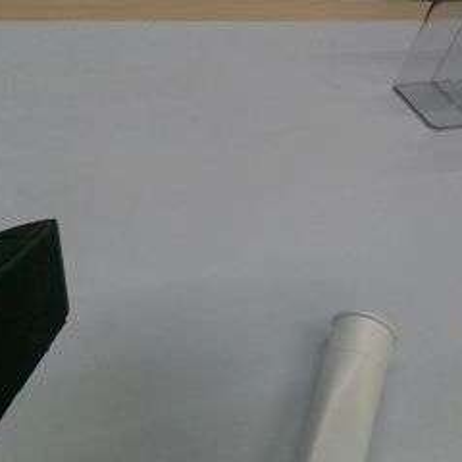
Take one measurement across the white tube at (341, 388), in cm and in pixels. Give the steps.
Actual span ≈ 2.3 cm
Edges: (317, 383), (379, 398)
Apparent span = √((379 - 317)² + (398 - 383)²) = 64 px
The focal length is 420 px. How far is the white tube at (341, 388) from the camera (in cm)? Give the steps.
Depth = focal length × actual span / apparent span = 420 × 2.3 / 64 = 15.1 cm
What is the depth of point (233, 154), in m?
0.258
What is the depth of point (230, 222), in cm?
22.4
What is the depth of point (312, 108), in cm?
30.0
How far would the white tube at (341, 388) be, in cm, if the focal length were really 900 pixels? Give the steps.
Depth = focal length × actual span / apparent span = 900 × 2.3 / 64 = 32.3 cm
